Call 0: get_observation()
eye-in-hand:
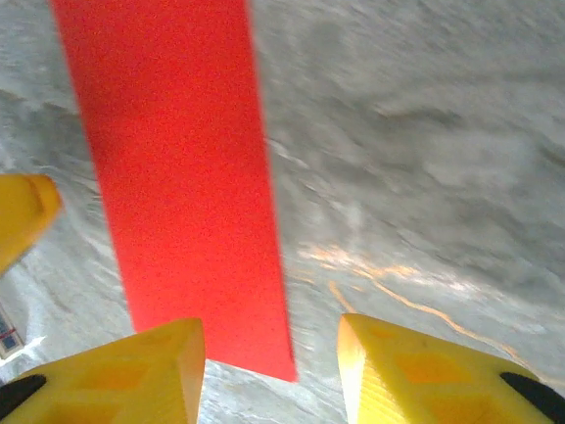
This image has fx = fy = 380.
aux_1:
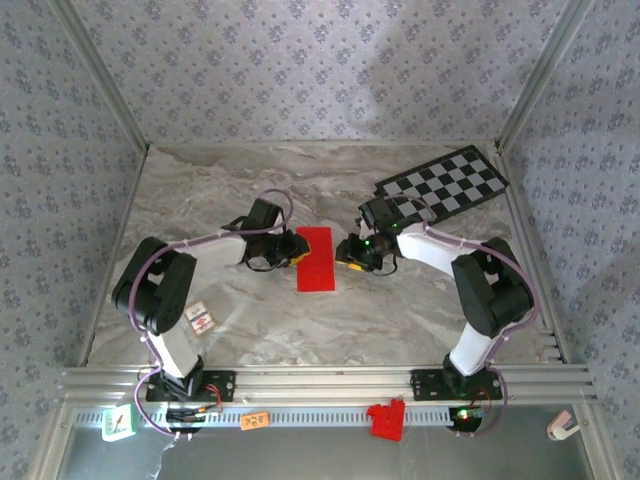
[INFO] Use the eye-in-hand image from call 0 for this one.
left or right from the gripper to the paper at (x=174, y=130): Left.
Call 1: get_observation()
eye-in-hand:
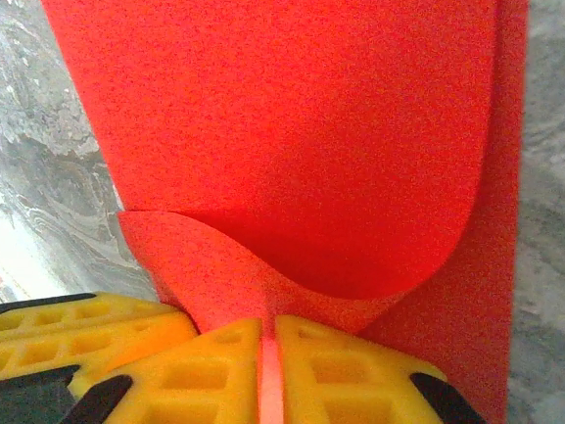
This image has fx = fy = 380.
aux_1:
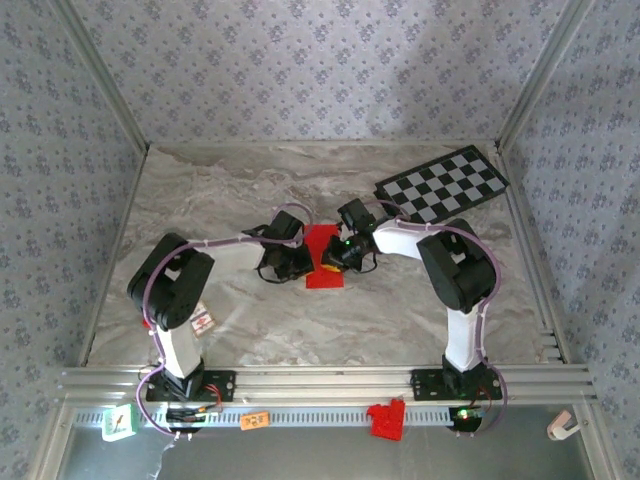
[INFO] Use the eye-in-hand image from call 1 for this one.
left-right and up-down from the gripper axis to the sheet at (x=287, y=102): 0.002 m right, 0.057 m up.
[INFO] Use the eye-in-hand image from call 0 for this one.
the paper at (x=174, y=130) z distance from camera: 0.150 m.
